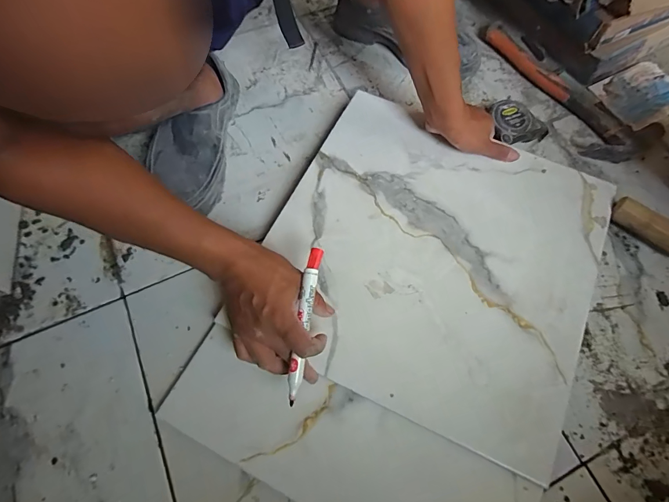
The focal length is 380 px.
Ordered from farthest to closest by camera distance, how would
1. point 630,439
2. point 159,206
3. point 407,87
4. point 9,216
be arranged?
point 407,87
point 9,216
point 630,439
point 159,206

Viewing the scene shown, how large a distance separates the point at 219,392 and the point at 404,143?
40.4 cm

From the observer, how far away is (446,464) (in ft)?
1.293

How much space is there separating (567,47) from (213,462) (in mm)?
788

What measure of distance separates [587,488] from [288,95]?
0.659m

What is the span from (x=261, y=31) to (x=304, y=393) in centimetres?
62.8

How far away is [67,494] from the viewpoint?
0.418m

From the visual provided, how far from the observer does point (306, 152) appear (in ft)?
1.910

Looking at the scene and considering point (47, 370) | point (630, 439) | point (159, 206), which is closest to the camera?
point (159, 206)

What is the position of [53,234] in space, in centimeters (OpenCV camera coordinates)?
(-37.8, -2.3, 54.2)

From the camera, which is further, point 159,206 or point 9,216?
point 9,216

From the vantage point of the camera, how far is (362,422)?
41.9 centimetres

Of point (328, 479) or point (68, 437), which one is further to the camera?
point (68, 437)

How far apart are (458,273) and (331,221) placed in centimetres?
17.4

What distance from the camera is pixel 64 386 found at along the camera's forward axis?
0.461 meters

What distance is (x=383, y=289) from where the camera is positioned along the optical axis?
1.527 ft

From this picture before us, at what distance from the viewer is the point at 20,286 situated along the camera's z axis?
1.679 ft

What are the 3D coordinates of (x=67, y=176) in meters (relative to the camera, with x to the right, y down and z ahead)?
(-0.231, -0.065, 0.347)

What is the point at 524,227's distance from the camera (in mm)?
492

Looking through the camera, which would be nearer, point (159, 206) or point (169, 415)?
point (159, 206)

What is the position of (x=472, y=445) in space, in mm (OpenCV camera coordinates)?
(146, 204, 399)

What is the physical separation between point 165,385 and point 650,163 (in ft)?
2.451

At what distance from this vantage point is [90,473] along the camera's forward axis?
424mm
